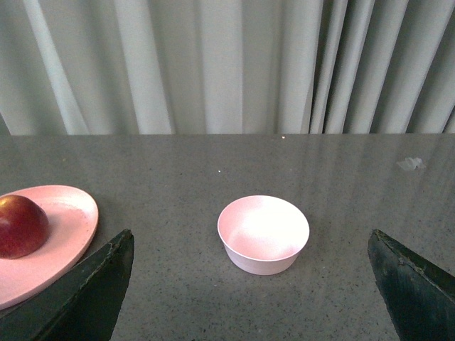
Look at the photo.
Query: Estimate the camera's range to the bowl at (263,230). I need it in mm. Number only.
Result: 433
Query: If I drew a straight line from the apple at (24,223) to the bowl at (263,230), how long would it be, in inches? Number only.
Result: 13.0
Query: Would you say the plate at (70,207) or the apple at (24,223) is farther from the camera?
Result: plate
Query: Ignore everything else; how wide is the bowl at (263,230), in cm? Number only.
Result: 12.1
